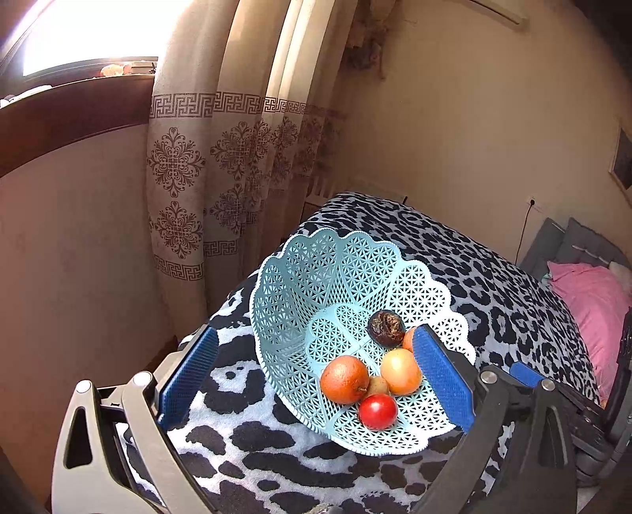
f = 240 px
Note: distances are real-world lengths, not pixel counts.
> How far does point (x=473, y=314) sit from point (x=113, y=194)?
70.2 cm.
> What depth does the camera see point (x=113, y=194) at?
37.0 cm.
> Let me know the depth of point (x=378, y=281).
27.3 cm.
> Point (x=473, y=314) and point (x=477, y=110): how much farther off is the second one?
80.8 cm.
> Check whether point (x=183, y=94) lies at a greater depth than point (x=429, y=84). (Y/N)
N.
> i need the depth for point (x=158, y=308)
63.6 cm.
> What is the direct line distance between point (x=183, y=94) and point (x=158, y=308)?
60.3 cm.
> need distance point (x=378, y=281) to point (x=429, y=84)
161.6 cm.
